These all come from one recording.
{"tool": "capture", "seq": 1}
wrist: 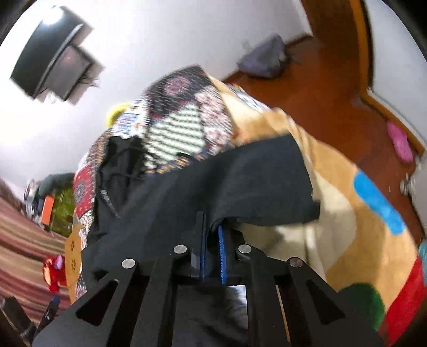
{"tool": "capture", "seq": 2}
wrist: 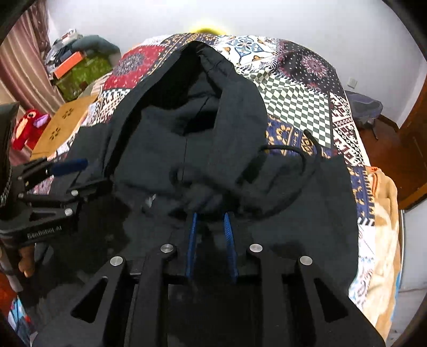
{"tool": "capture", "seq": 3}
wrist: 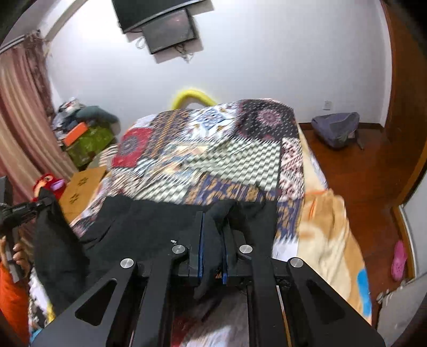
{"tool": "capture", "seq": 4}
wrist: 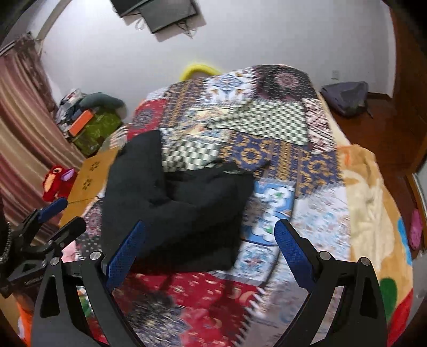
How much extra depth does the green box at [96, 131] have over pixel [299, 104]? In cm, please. 82.9 centimetres
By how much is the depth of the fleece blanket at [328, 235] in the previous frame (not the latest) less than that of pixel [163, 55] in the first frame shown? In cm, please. 74.1 centimetres
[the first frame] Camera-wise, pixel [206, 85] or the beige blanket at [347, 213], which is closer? The beige blanket at [347, 213]
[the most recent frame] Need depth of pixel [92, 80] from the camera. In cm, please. 119.4 centimetres
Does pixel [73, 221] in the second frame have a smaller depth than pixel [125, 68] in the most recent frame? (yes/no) Yes
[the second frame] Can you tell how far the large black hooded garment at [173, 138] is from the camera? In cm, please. 15.8 centimetres
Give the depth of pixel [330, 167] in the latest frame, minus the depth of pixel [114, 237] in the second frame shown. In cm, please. 8.8 centimetres
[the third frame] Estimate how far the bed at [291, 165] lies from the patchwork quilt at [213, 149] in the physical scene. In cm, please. 24.6 centimetres
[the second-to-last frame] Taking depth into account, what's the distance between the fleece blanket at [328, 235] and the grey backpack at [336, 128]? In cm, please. 115.8 centimetres
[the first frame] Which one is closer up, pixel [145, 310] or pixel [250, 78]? Pixel [145, 310]
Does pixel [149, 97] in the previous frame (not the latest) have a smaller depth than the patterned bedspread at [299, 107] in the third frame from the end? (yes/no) No
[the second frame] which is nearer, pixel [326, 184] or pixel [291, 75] Pixel [326, 184]
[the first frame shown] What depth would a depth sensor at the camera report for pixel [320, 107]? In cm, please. 74.7 centimetres
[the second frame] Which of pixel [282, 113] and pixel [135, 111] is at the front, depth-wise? Pixel [135, 111]
